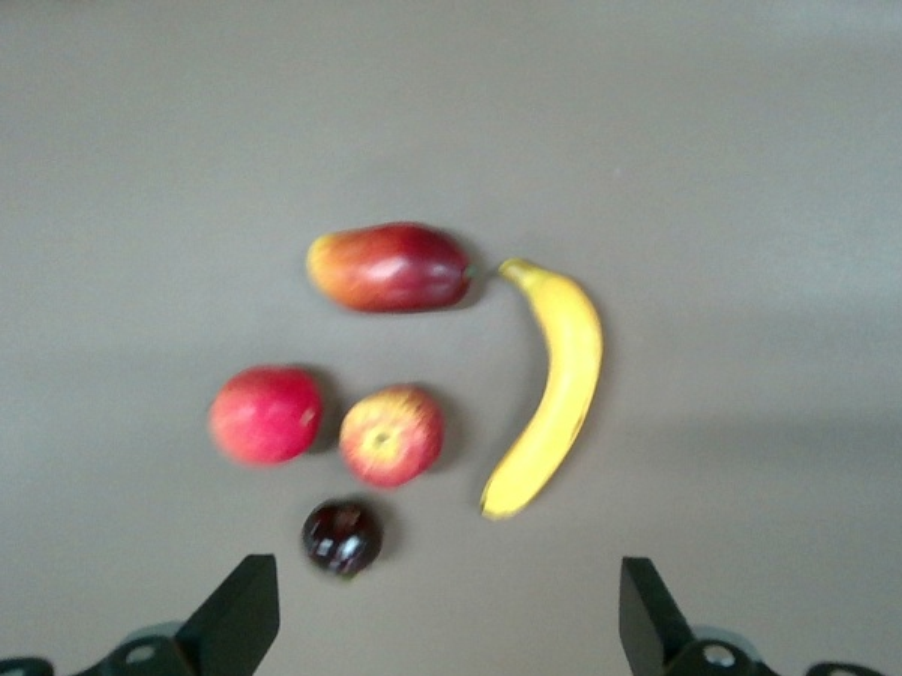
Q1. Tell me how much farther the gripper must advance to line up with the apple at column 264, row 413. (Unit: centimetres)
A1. Approximately 25.1cm

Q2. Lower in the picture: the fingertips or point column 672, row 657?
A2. Point column 672, row 657

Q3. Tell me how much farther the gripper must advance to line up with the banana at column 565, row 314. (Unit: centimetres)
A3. Approximately 24.4cm

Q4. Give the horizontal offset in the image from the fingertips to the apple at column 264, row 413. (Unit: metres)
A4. Left 0.147m

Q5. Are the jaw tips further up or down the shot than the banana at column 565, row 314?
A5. Down

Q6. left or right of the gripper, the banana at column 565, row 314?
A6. Right

